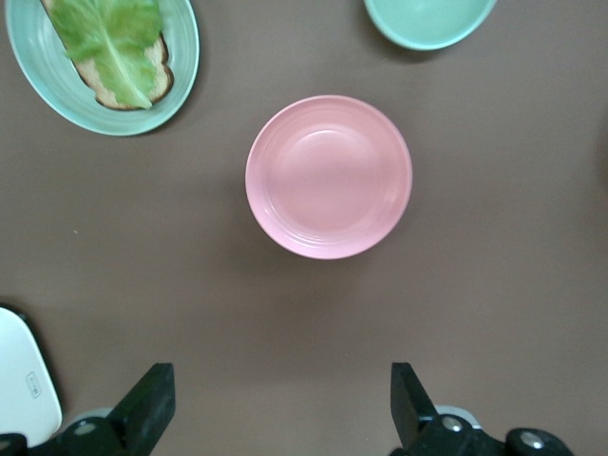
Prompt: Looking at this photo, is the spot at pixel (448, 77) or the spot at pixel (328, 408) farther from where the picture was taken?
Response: spot at pixel (328, 408)

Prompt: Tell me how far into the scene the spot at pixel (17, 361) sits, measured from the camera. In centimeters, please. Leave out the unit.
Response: 49.3

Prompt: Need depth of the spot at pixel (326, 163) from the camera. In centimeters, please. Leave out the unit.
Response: 45.0

